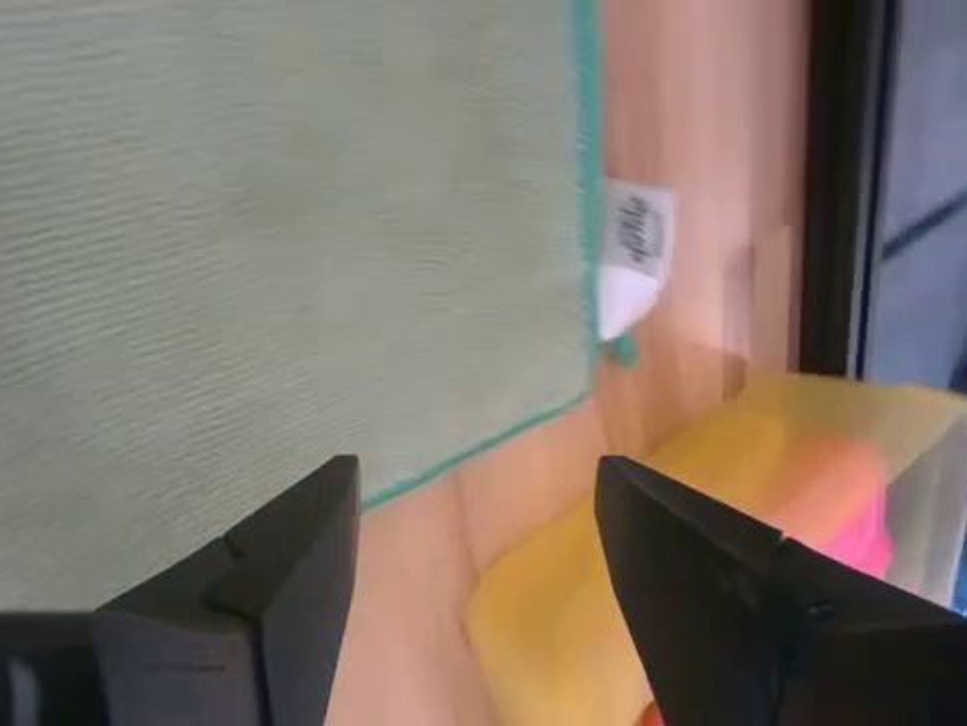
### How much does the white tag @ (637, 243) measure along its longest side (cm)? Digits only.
4.3

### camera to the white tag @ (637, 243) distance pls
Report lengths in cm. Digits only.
20.3

